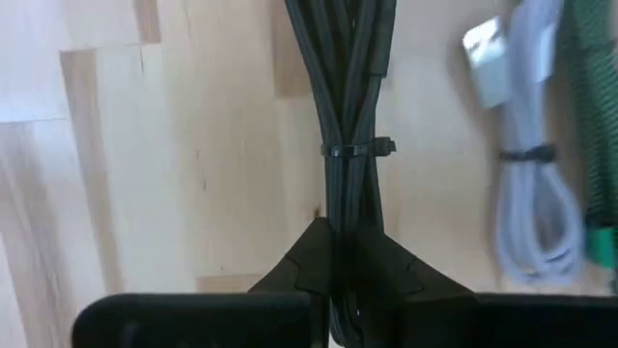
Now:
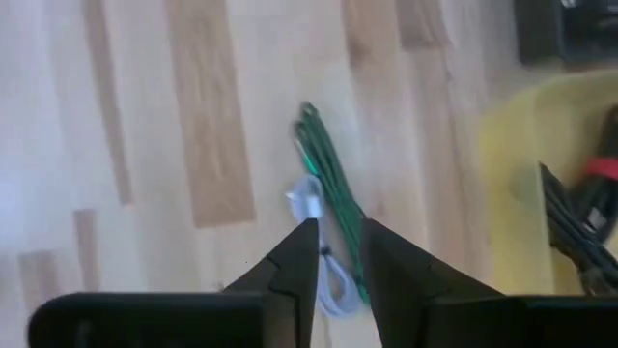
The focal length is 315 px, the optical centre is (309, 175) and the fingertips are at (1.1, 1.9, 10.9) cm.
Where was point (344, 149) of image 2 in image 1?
out of view
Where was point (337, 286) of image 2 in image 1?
[551, 218]
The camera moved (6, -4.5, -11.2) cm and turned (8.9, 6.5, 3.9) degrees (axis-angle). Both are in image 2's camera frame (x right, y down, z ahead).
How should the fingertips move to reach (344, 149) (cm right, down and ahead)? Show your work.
In image 1: out of view, so can't triangulate
Estimated depth ≈ 24.5 cm
Right of the camera = (x − centre x) × depth ÷ focal length = (344 − 309) × 24.5 ÷ 315 = 2.7 cm
Down from the camera = (y − centre y) × depth ÷ focal length = (149 − 175) × 24.5 ÷ 315 = -2.0 cm
From the fingertips = (right, down, depth) − fingertips = (2.7, -2.0, 24.5) − (1.1, 1.9, 10.9) = (1.6, -3.9, 13.6) cm
Between the fingers? no
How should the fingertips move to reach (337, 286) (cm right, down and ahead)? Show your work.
In image 1: (551, 218)
Lens distortion: small
Corrected for the turn = (551, 218) rotated by (-8.9, -6.5, -3.9) degrees = (508, 249)
Parallax in x = 508 − 337 = 171 px
Pixels from centre = 508 − 309 = 199 px
Depth = (focal length × move right − pixels from centre × move ahead) ÷ parallax = (315 × 6 − 199 × (-11.2)) ÷ 171 = (1890 − (-2228.8)) ÷ 171 = 4118.8 ÷ 171 = 24.1 cm
Right of the camera = (x − centre x) × depth ÷ focal length = (337 − 309) × 24.1 ÷ 315 = 2.1 cm
Down from the camera = (y − centre y) × depth ÷ focal length = (286 − 175) × 24.1 ÷ 315 = 8.5 cm
From the fingertips = (right, down, depth) − fingertips = (2.1, 8.5, 24.1) − (1.1, 1.9, 10.9) = (1.0, 6.6, 13.2) cm
Between the fingers? no
